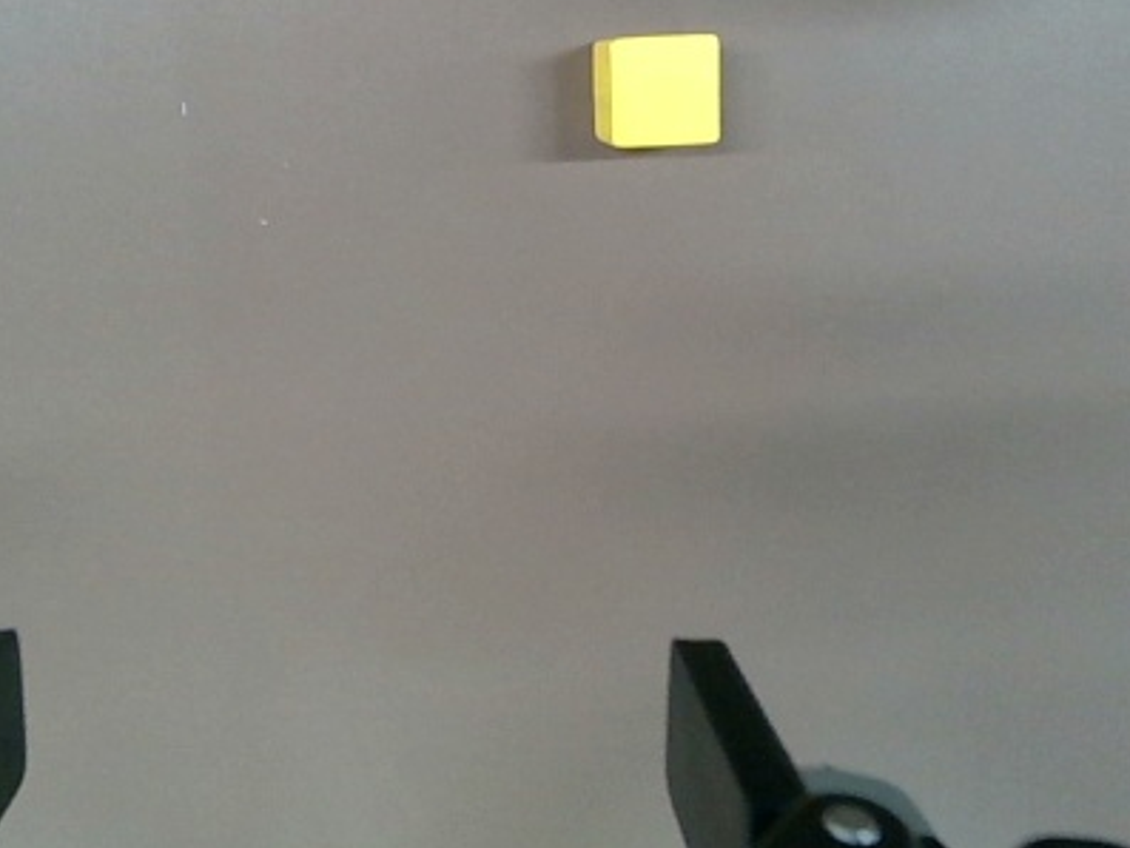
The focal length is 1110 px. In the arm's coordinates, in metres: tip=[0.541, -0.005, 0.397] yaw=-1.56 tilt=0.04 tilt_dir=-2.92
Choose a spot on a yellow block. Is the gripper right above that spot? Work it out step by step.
Yellow block: pixel (658, 83)
Going straight down, the gripper lands at: (393, 264)
Error right in the image ≈ 0.122 m
Error up in the image ≈ 0.090 m
Image right, in the arm's axes = (cos(yaw), sin(yaw)) = (cos(-1.56), sin(-1.56)) = (0.011, -1.000)
Image up, in the arm's axes = (-sin(yaw), cos(yaw)) = (1.000, 0.011)
Move = error right * image right + error up * image up = 0.122 * (0.011, -1.000) + 0.090 * (1.000, 0.011) = (0.091, -0.121) m
New position = tip + move = (0.541, -0.005) + (0.091, -0.121) = (0.632, -0.126) m
Length of the move = sqrt(0.091^2 + (-0.121)^2) = 0.151 m
Lined up (within 0.02 m)? 0.151 >= 0.02, so no
